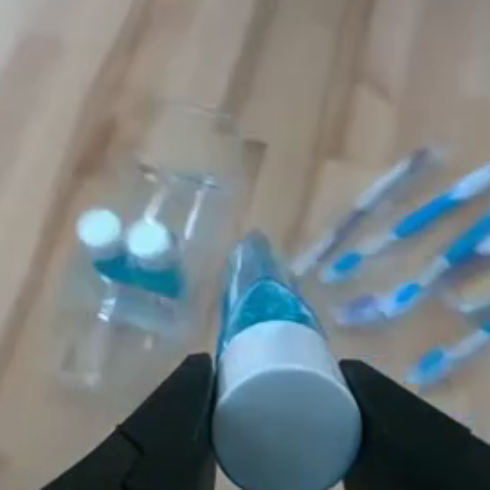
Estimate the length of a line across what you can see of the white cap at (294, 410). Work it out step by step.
True size ≈ 2.1 cm
Edge pixels: (215, 410), (357, 410)
Size in pixels = 357 - 215 = 142 px
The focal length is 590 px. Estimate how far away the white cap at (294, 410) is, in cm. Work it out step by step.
Depth = focal length × true size / size in pixels = 590 × 2.1 / 142 = 8.7 cm
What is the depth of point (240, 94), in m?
0.452
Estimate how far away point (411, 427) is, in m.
0.077
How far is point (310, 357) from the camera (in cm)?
8.6
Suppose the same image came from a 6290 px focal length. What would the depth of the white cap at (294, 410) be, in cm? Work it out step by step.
Depth = focal length × true size / size in pixels = 6290 × 2.1 / 142 = 93.0 cm
